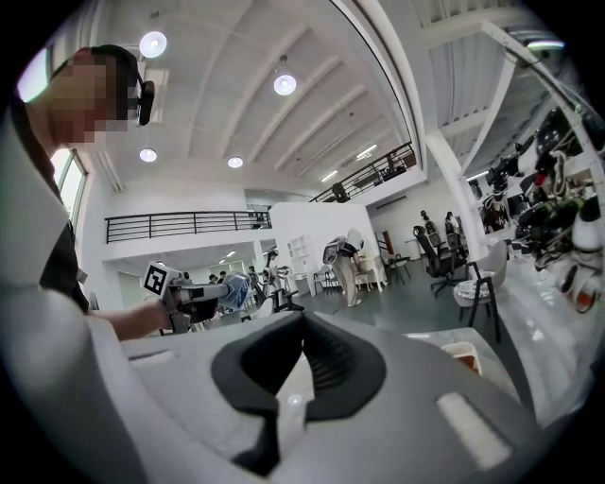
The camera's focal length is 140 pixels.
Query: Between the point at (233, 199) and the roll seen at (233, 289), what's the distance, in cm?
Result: 641.4 centimeters
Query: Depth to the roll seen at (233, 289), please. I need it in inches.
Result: 11.9 inches
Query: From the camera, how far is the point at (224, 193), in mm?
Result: 5513 millimeters
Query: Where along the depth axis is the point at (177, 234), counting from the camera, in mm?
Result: 4055 millimeters
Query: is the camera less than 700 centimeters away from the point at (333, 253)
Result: Yes
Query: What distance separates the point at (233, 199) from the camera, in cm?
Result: 571.3 centimeters
